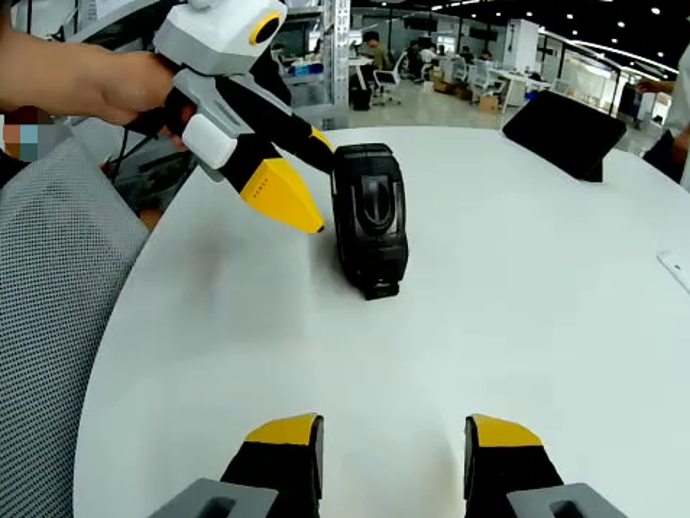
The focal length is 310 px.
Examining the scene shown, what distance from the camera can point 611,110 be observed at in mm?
3400

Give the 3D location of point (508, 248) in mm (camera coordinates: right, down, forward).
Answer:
(136, -10, 231)

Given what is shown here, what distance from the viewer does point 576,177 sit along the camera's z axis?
373mm

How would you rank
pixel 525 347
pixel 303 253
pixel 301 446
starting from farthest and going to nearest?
pixel 303 253 > pixel 525 347 > pixel 301 446

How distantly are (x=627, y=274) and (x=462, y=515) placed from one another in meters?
0.26

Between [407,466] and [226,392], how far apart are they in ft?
0.33

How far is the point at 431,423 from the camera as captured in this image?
132mm

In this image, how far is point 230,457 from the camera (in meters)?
0.12

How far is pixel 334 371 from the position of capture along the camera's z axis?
15.9cm

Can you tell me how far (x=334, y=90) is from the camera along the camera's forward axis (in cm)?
96.3

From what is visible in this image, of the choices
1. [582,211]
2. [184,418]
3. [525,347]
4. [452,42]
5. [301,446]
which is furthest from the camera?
[452,42]

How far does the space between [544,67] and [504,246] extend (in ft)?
19.82

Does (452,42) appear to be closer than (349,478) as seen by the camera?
No

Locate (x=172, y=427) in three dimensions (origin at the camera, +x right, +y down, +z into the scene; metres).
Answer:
(-0.100, 0.090, 0.132)

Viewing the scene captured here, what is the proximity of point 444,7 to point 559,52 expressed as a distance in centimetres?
231.1

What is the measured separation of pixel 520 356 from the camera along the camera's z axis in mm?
154

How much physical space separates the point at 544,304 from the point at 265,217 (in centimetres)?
25.3

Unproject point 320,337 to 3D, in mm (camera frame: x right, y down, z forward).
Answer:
(-15, 46, 177)

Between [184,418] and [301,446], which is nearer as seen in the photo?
[301,446]

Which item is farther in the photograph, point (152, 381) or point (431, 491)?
point (152, 381)

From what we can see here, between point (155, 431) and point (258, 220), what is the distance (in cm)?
20.7

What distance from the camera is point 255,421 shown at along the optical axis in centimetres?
13.7

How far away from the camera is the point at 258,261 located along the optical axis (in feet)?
0.77
